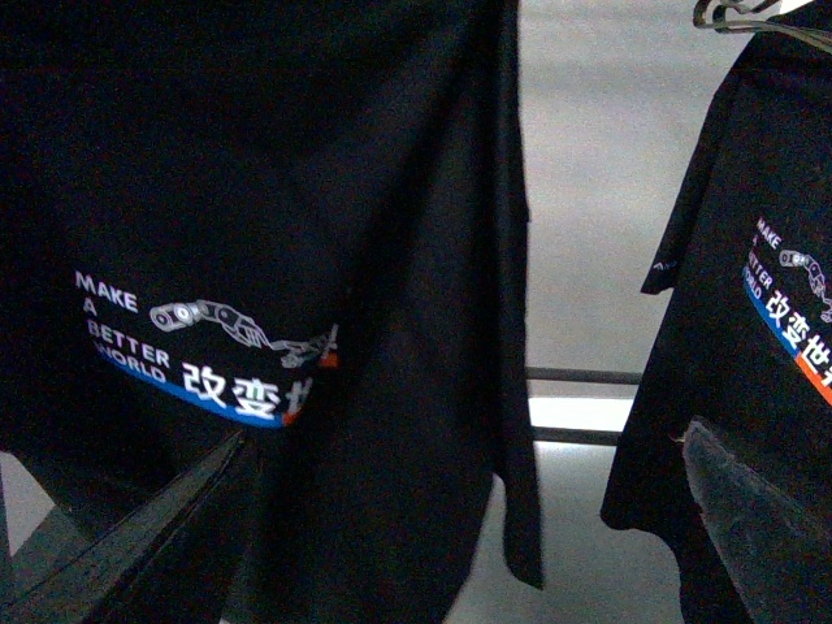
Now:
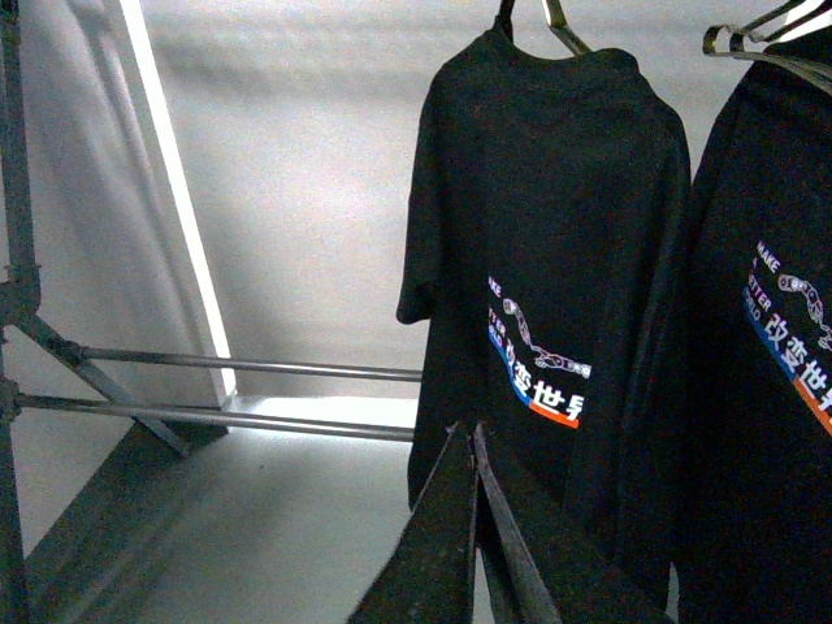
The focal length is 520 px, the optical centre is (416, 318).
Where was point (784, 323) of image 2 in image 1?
[786, 299]
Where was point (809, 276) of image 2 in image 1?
[811, 249]
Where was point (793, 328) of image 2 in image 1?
[795, 304]
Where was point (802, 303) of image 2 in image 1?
[804, 278]
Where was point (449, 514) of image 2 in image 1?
on the gripper
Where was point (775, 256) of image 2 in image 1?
[776, 232]
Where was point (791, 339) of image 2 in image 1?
[792, 316]
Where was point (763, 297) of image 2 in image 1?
[764, 274]
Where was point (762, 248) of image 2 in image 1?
[763, 225]
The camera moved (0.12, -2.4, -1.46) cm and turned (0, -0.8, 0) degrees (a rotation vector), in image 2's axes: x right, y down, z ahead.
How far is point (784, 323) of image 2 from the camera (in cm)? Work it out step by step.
In image 1: (786, 299)
Lens distortion: small
Corrected for the turn = (786, 299) rotated by (0, 0.8, 0) degrees = (797, 299)
Parallax in y = 299 - 323 = -24 px
Pixels from centre = 299 - 318 = -19 px
Depth = (focal length * move down - pixels from centre * move ahead) / parallax = (520 * (-2.4) - (-19) * (-1.46)) / (-24) = (-1248 - 27.74) / (-24) = -1275.74 / (-24) = 53.2 cm
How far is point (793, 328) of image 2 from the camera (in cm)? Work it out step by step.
In image 1: (795, 304)
Lens distortion: small
Corrected for the turn = (795, 304) rotated by (0, 0.8, 0) degrees = (806, 304)
Parallax in y = 304 - 328 = -24 px
Pixels from centre = 304 - 318 = -14 px
Depth = (focal length * move down - pixels from centre * move ahead) / parallax = (520 * (-2.4) - (-14) * (-1.46)) / (-24) = (-1248 - 20.44) / (-24) = -1268.44 / (-24) = 52.9 cm
